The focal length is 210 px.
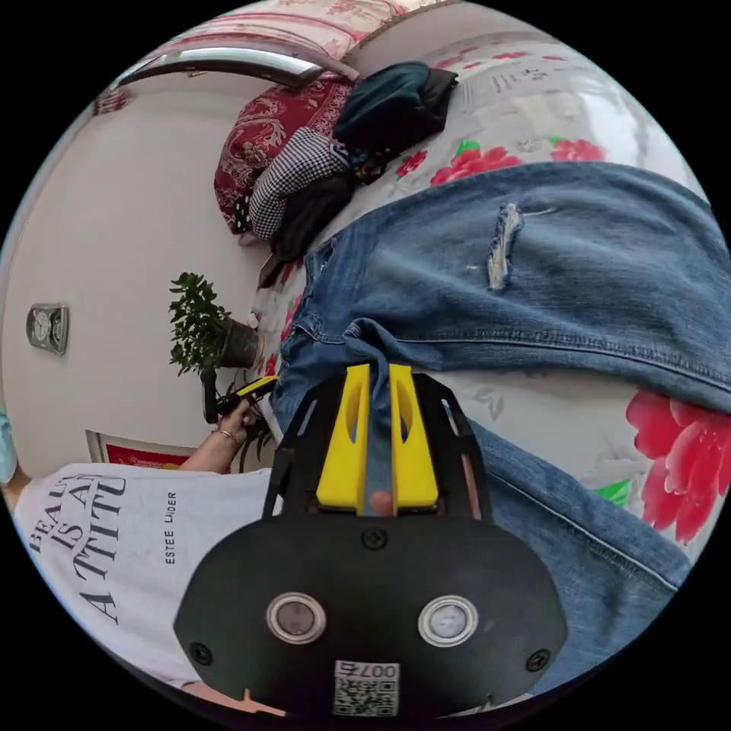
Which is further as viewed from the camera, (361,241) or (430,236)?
(361,241)

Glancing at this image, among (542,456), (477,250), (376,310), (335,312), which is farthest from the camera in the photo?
(335,312)

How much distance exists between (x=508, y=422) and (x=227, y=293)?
2056mm

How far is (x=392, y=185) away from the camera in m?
0.467

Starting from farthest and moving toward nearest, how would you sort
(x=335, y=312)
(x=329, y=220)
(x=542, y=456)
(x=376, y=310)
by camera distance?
(x=329, y=220) → (x=335, y=312) → (x=376, y=310) → (x=542, y=456)

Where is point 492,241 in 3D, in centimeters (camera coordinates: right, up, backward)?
(16.9, 17.7, -22.7)

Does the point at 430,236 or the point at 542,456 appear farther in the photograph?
the point at 430,236

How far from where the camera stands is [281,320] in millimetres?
996

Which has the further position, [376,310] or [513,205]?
[376,310]

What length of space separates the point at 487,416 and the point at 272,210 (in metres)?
1.017

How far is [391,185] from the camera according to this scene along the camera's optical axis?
18.50 inches

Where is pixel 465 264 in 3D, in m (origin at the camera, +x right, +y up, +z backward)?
(0.138, 0.151, -0.258)

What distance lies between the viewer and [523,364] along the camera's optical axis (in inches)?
7.64

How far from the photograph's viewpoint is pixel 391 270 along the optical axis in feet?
1.234

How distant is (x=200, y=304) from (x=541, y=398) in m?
1.404

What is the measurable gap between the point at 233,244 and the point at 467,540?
7.119 ft

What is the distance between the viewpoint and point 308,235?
826mm

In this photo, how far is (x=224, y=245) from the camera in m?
1.400

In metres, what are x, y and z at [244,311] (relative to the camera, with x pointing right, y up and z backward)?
(-1.106, 0.554, -1.692)

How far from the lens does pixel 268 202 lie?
0.654 metres

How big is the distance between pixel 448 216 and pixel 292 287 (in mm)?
852

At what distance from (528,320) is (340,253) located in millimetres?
449

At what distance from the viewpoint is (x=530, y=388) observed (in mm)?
194
